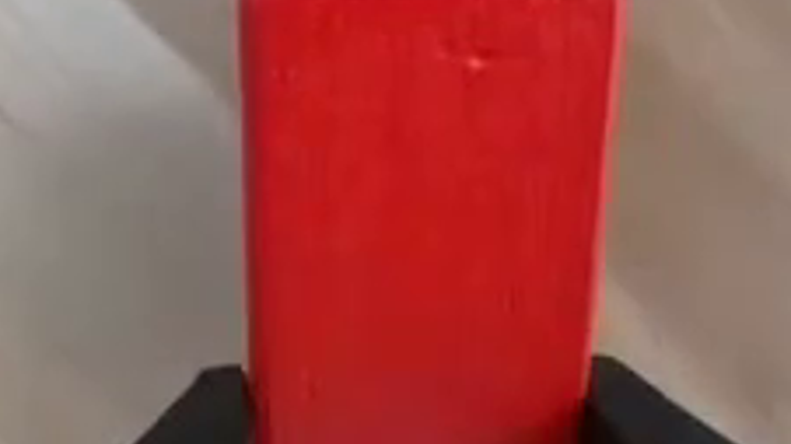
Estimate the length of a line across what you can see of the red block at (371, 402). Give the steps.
Actual size ≈ 2.6 cm
Edge pixels: (257, 402), (579, 402)
Size in pixels = 579 − 257 = 322 px
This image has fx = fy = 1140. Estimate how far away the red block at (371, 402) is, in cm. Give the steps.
Depth = focal length × actual size / size in pixels = 1140 × 2.6 / 322 = 9.2 cm
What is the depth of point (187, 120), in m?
0.124
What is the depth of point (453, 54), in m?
0.083
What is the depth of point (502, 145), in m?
0.086
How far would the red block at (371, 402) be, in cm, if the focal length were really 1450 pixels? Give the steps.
Depth = focal length × actual size / size in pixels = 1450 × 2.6 / 322 = 11.7 cm
